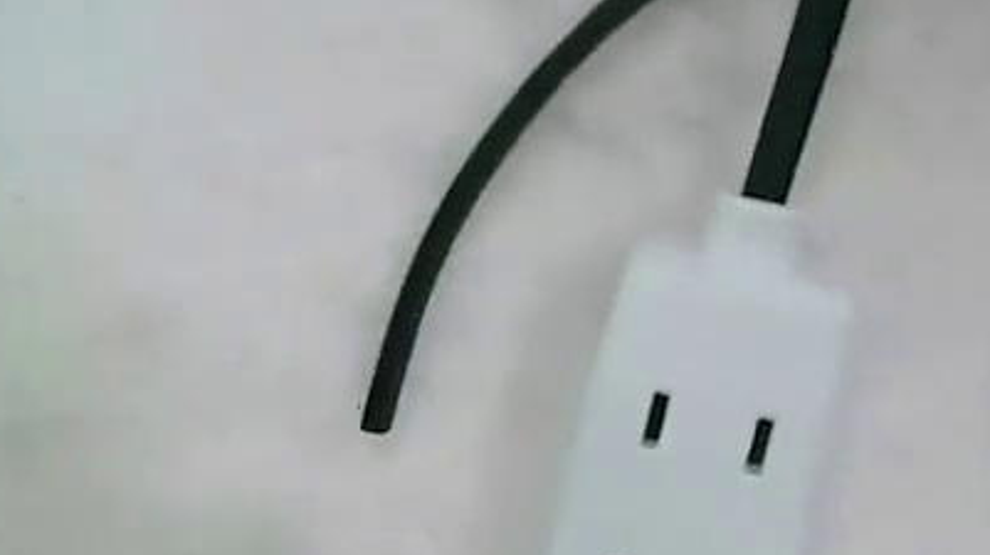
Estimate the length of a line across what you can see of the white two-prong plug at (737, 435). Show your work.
Physical size ≈ 3.2 cm
Endpoints: (585, 401), (826, 455)
Size in pixels = √((826 − 585)² + (455 − 401)²) = 247 px
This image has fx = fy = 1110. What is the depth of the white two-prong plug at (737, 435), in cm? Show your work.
Depth = focal length × physical size / size in pixels = 1110 × 3.2 / 247 = 14.4 cm
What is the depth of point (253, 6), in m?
0.154
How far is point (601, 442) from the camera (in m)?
0.153
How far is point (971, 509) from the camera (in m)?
0.144
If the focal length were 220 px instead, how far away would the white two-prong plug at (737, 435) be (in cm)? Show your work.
Depth = focal length × physical size / size in pixels = 220 × 3.2 / 247 = 2.9 cm
